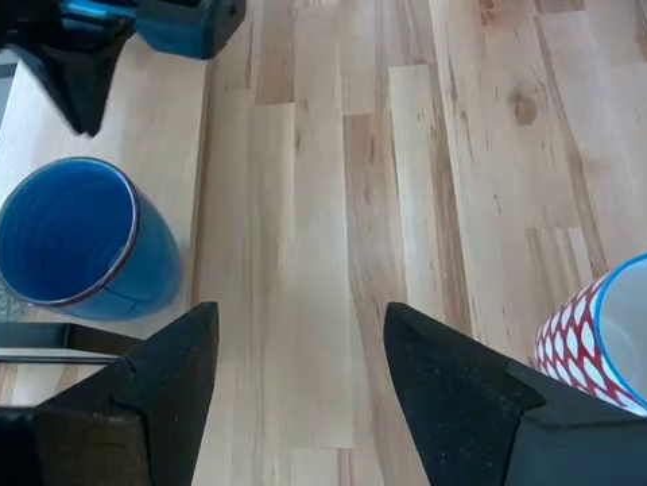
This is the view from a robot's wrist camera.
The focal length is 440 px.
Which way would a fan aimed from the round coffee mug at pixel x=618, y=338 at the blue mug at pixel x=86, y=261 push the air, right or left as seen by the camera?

left

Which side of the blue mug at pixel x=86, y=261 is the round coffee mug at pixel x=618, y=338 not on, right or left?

left

